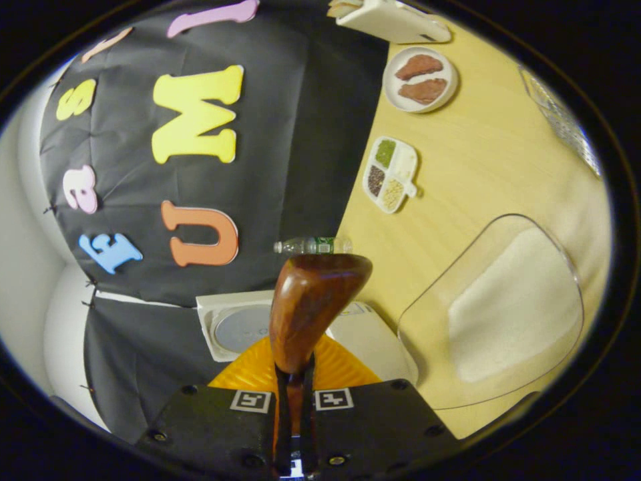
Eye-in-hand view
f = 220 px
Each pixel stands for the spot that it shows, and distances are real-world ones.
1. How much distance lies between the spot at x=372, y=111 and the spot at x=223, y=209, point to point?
Roughly 594mm
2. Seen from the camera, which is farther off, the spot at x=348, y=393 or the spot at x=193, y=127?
The spot at x=193, y=127
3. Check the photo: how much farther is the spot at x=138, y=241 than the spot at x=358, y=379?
Roughly 506mm
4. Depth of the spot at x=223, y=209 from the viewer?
Roughly 641mm
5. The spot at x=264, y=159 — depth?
Roughly 591mm
